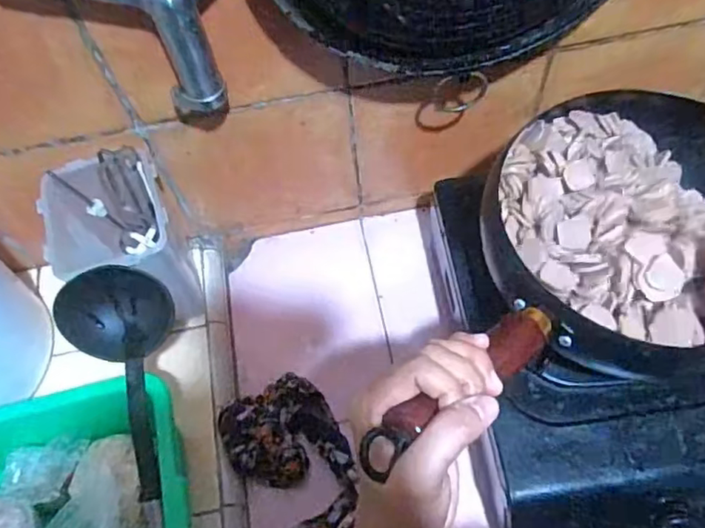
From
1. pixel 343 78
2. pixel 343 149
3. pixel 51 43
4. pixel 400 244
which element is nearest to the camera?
pixel 51 43

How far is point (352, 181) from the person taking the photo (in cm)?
69.3

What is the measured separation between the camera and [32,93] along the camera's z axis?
516mm

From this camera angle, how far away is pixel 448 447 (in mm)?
291

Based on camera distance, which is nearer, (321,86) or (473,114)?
(321,86)

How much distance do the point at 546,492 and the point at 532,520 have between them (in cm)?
2.7

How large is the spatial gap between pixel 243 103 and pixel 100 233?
205 mm

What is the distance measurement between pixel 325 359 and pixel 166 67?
35.8 cm

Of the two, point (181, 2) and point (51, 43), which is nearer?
point (181, 2)

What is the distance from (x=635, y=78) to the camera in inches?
24.63

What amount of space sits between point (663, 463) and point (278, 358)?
400mm

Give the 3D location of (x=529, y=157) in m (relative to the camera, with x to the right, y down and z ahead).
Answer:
(0.155, -0.093, 0.514)

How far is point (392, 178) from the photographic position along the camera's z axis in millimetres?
711

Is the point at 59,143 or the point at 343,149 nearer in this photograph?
the point at 59,143

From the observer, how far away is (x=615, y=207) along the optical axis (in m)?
0.458

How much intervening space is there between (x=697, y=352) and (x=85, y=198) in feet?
1.902

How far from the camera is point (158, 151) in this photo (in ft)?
1.946

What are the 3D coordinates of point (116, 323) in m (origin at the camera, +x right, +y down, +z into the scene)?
(-0.211, 0.053, 0.527)

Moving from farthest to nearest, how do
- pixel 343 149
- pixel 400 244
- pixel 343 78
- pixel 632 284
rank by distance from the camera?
1. pixel 400 244
2. pixel 343 149
3. pixel 343 78
4. pixel 632 284

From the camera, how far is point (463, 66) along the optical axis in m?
0.501

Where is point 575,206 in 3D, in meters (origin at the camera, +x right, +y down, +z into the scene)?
(0.177, -0.046, 0.468)

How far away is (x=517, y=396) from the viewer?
0.514 metres

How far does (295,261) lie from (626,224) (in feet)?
1.338
